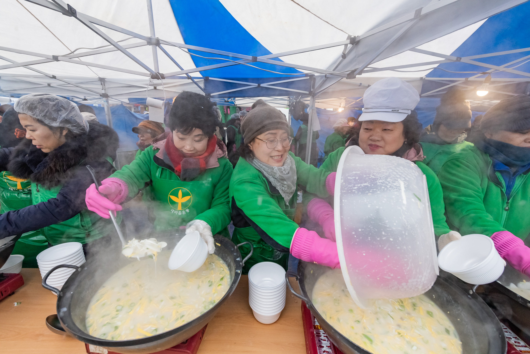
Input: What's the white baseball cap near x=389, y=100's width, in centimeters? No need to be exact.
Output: 19
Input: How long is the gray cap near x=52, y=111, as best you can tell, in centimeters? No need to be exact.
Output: 26
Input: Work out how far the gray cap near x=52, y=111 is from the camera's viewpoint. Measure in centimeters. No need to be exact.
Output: 87
